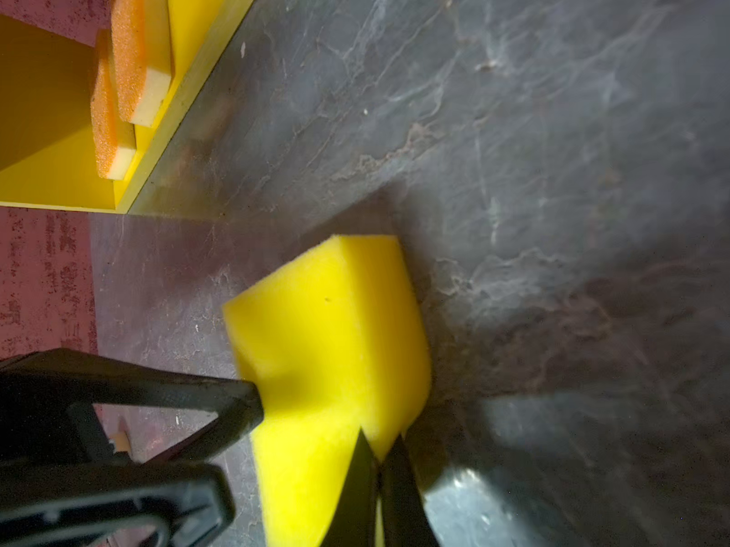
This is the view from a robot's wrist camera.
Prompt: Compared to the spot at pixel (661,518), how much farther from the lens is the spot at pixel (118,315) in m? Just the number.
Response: 0.39

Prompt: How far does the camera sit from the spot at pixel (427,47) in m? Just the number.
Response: 0.09

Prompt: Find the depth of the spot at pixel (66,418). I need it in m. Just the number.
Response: 0.11

